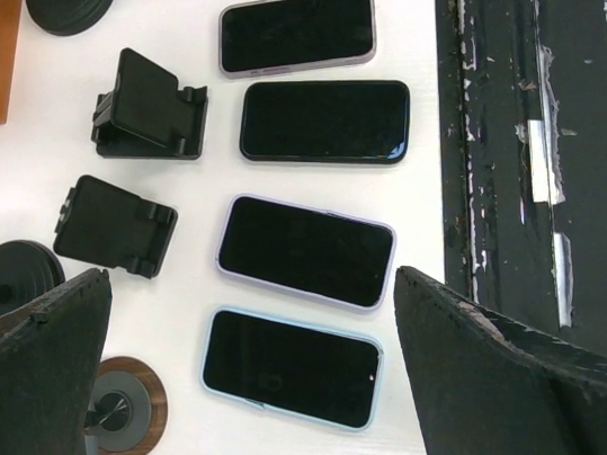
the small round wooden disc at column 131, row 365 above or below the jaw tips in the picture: Below
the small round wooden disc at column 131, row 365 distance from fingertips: 34.5 centimeters
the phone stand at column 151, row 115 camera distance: 42.5 centimeters
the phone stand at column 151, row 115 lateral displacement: Left 8.8 centimeters
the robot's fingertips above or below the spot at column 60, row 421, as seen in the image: Above
